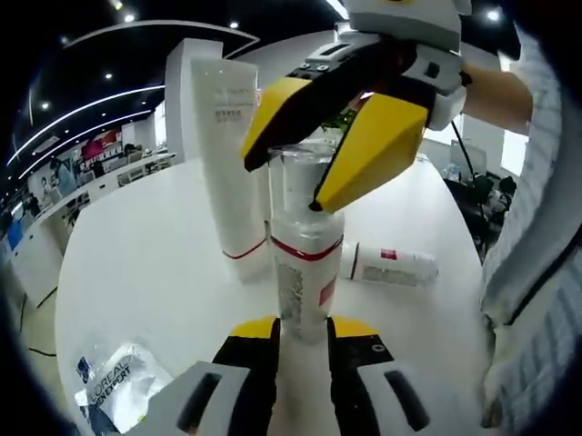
[request] So how far away from us is the point at (251, 159) in this picture? Tell me briefly.
[reply] The camera is 7.7 centimetres from the point at (251, 159).
[request] So how far away from us is the point at (182, 193) in this picture? Tell me briefly.
[reply] The camera is 40.2 centimetres from the point at (182, 193).
[request] So how far away from us is the point at (180, 302) in this picture? Tell me briefly.
[reply] The camera is 14.0 centimetres from the point at (180, 302).
[request] So how far away from us is the point at (428, 306) in this picture? Tell me briefly.
[reply] The camera is 13.6 centimetres from the point at (428, 306).
[request] So how far away from us is the point at (300, 184) in this picture? Tell me briefly.
[reply] The camera is 6.6 centimetres from the point at (300, 184).
[request] So how far away from us is the point at (267, 264) in this picture? Tell me briefly.
[reply] The camera is 19.0 centimetres from the point at (267, 264).
[request] How far from the camera would you say the point at (406, 320) is? Tell me briefly.
[reply] I'd say 12.8 centimetres.
